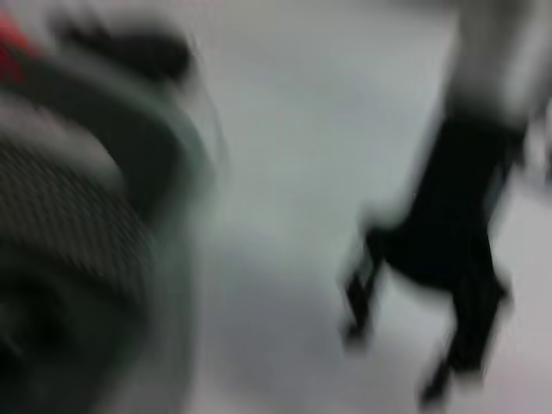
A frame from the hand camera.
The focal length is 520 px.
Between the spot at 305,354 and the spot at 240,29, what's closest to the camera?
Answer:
spot at 305,354
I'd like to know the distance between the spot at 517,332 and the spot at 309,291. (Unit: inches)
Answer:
6.9
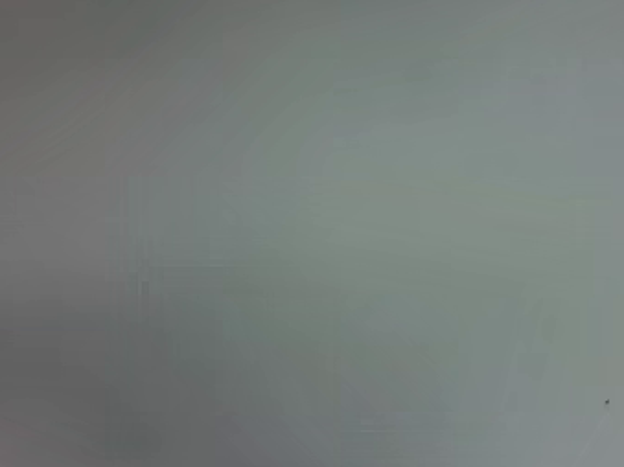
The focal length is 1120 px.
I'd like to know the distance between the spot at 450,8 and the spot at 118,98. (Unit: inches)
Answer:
2.5
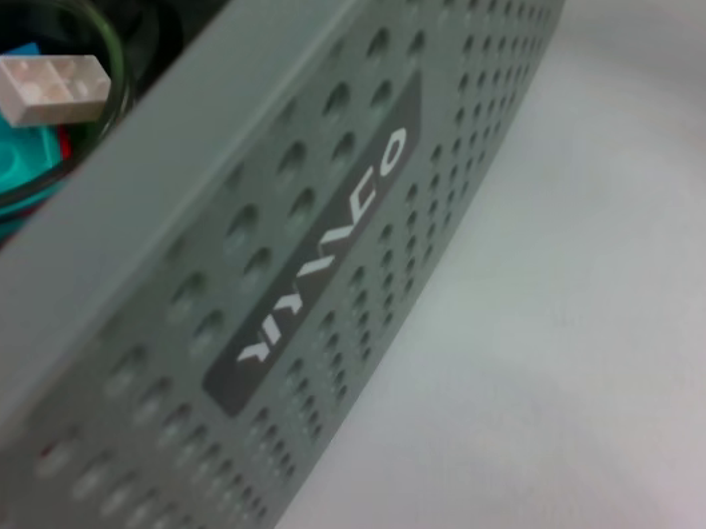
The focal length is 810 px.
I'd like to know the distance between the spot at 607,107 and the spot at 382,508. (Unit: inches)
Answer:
5.5
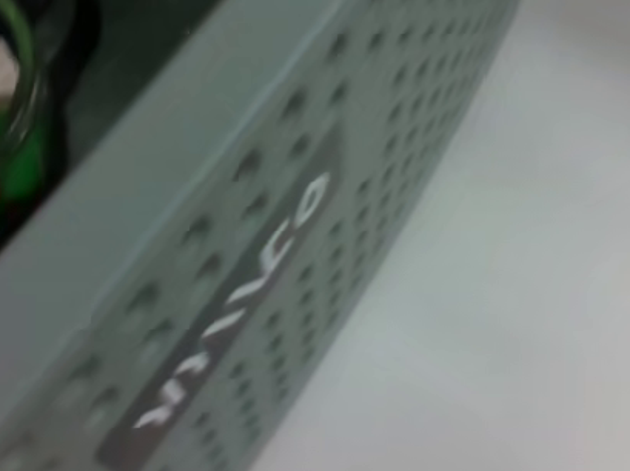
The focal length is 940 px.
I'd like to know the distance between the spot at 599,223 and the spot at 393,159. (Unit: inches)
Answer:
3.6
